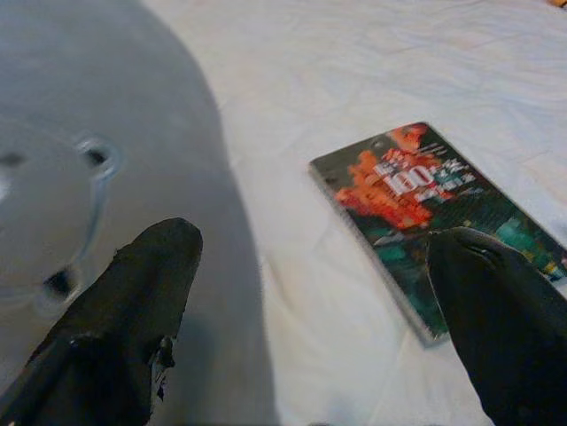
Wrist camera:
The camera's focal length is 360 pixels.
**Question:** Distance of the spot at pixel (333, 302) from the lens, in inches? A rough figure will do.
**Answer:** 11 inches.

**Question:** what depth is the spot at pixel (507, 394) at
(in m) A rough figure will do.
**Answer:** 0.07 metres.

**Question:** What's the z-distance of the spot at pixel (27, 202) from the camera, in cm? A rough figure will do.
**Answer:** 12 centimetres.

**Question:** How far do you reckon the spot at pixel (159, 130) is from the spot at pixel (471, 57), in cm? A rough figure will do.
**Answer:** 52 centimetres.

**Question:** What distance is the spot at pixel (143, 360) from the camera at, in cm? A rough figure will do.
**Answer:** 7 centimetres.

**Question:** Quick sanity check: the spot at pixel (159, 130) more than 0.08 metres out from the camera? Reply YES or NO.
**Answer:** YES.

